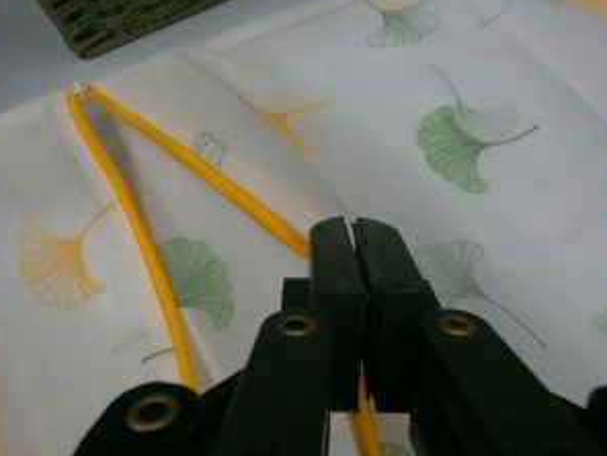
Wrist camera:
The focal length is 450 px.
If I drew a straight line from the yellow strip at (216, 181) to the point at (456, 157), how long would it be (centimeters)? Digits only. 12.4
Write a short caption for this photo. A black gripper reaches over pale fabric with a leaf print and yellow edging.
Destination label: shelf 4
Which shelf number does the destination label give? The label gives shelf 4.
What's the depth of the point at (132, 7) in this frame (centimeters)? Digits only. 26.2
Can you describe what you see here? Your black gripper is closed over a white cloth item printed with green and yellow fan-shaped leaves, with yellow trim running along it and a dark green textured item in the top left corner.
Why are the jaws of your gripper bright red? They aren't red; they're black.
